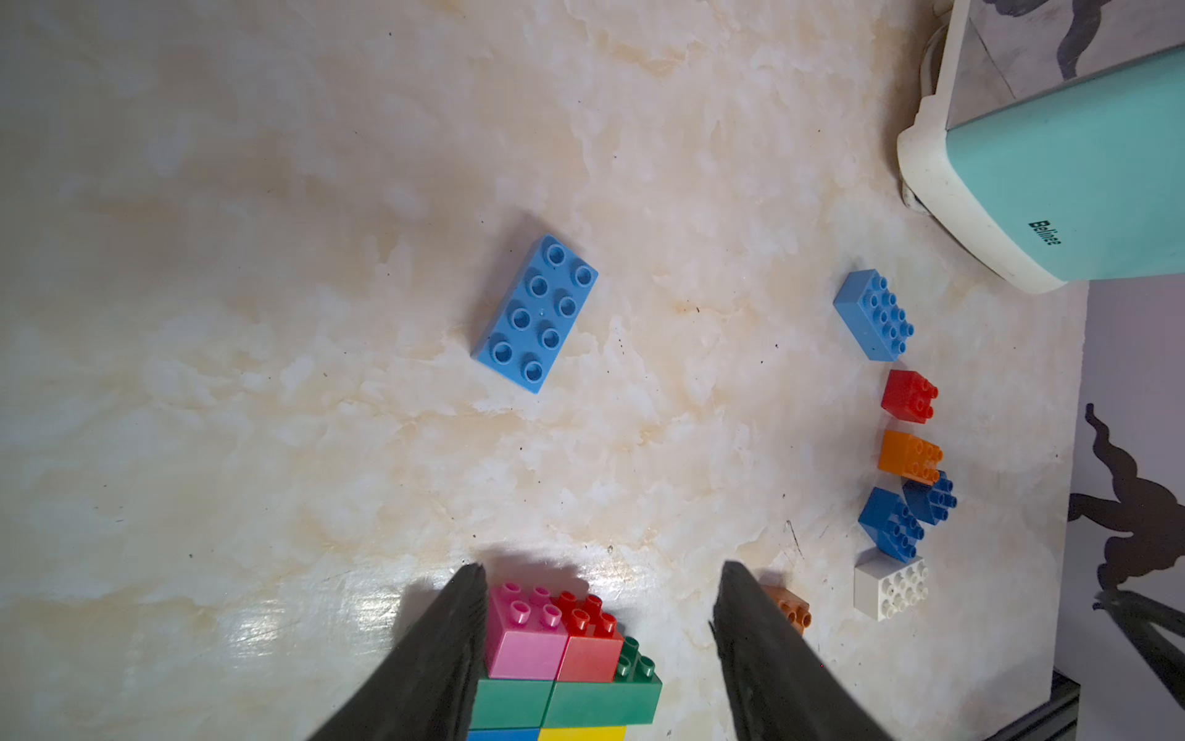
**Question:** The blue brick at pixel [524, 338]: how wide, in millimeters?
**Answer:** Around 33 millimeters, I'd say.

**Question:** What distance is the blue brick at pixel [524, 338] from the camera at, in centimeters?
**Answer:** 18.5 centimeters or so.

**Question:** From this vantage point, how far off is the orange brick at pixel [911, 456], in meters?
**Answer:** Around 0.328 meters.

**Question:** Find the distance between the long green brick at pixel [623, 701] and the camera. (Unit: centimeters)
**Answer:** 20.1 centimeters or so.

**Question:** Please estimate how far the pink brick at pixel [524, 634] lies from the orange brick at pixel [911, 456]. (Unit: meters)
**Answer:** Estimated: 0.320 meters.

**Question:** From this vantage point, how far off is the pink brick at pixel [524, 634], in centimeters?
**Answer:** About 17.7 centimeters.

